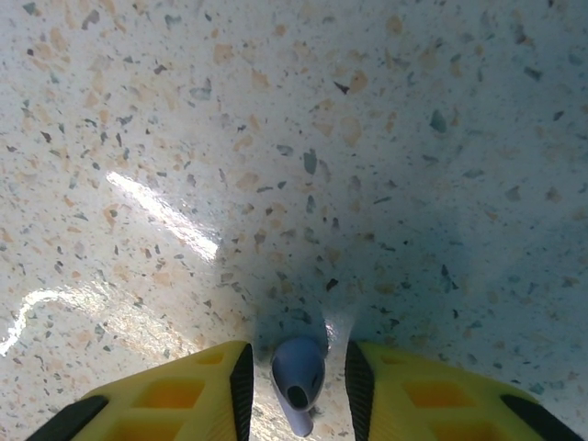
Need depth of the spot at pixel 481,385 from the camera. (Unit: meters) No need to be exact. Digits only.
0.06
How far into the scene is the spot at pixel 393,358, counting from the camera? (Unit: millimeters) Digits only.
77
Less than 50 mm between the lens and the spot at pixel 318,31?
no
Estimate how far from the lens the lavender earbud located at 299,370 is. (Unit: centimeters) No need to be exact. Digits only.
8
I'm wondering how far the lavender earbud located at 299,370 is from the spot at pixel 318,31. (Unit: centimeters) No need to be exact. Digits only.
7
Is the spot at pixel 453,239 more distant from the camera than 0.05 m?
yes
